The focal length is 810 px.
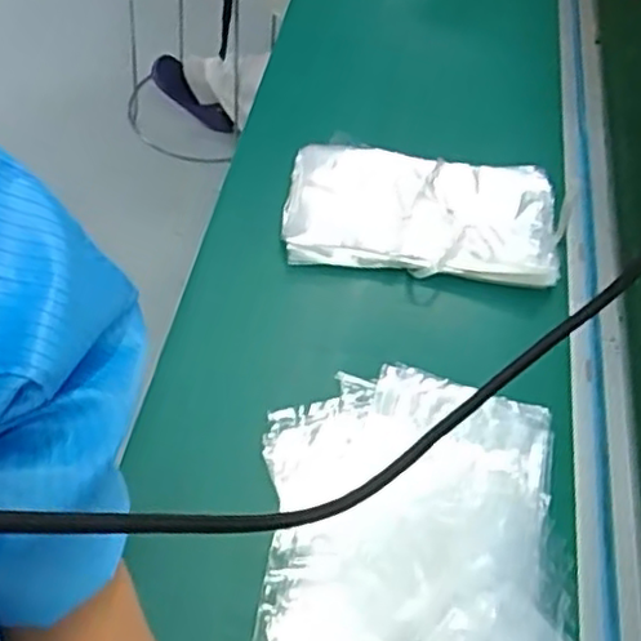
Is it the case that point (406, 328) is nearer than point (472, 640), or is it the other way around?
point (472, 640)

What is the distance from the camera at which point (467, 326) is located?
24.44 inches

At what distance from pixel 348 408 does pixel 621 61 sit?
69.4cm

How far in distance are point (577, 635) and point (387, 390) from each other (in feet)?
0.645

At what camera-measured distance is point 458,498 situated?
0.532m

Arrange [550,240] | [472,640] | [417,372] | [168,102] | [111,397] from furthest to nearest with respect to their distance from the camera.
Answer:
[168,102]
[550,240]
[417,372]
[472,640]
[111,397]

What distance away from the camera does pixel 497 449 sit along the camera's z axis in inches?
22.04

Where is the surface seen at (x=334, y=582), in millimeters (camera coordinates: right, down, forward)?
(9, 156, 491)

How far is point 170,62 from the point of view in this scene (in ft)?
5.870

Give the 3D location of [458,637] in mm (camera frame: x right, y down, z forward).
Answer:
(80, 184, 477)

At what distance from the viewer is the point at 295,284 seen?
0.629 metres

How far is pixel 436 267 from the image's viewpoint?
643 mm

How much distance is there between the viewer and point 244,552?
496mm

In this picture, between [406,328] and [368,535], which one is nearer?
[368,535]

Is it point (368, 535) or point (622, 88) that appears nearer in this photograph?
point (368, 535)

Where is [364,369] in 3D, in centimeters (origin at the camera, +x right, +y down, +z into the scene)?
(3.2, 3.6, 59.0)

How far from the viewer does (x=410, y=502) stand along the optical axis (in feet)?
1.735

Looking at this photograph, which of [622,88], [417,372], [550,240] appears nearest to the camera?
[417,372]

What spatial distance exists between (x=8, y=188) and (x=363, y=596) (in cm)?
31.2

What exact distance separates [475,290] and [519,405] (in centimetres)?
10.6

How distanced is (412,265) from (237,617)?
29.7 centimetres

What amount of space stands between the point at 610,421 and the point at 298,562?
0.880 feet

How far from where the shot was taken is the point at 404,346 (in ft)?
1.986
